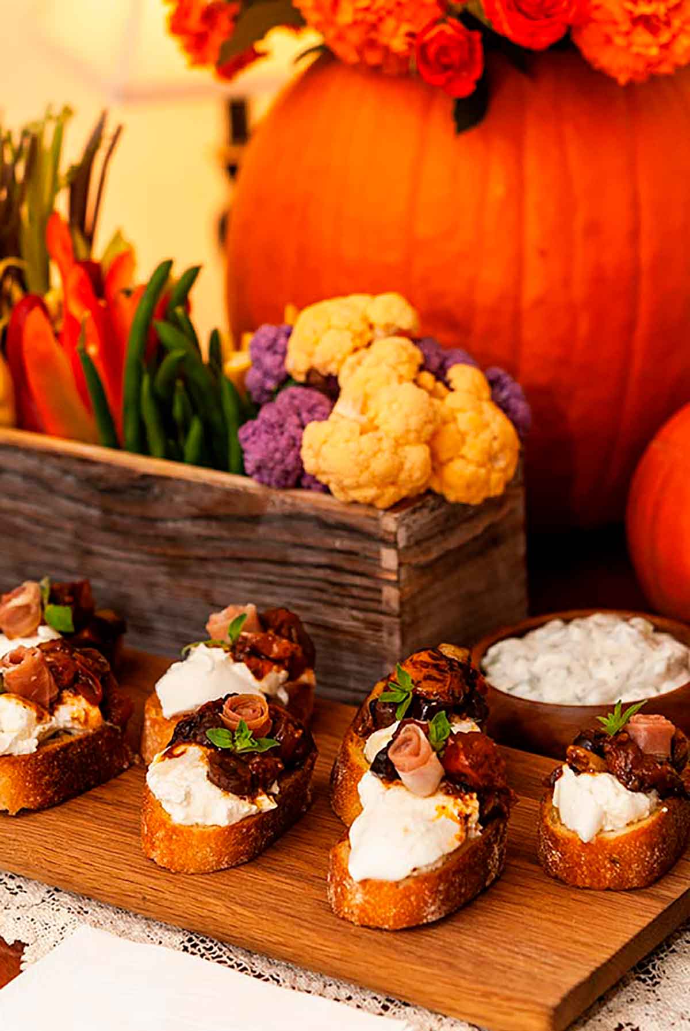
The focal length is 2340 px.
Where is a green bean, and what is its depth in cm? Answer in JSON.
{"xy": [137, 358], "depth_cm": 93.3}
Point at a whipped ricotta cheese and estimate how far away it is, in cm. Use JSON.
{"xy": [213, 680], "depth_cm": 82.4}
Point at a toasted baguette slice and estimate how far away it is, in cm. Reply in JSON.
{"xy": [419, 885], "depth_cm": 73.7}
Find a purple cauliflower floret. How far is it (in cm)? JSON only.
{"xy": [283, 438], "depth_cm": 89.3}
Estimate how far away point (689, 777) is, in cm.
77.1
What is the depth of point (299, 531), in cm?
90.0
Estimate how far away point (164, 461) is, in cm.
93.5
